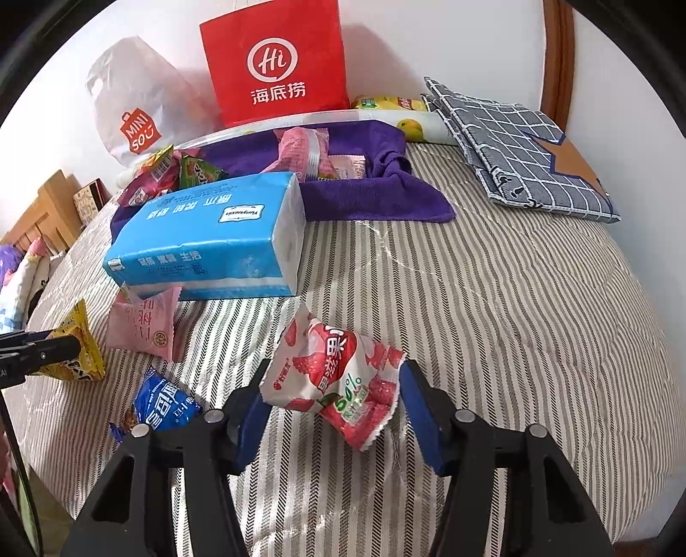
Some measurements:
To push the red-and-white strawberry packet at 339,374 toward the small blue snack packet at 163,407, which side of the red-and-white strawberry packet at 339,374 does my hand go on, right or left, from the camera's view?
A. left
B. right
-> B.
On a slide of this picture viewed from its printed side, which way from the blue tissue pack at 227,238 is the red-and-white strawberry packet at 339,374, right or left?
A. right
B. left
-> A.
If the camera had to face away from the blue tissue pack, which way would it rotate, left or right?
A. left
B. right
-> B.
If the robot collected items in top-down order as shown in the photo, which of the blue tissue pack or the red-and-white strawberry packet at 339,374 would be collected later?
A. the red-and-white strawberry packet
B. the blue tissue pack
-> A.
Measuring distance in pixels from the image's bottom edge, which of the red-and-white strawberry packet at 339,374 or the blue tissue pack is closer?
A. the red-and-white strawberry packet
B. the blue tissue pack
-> A.
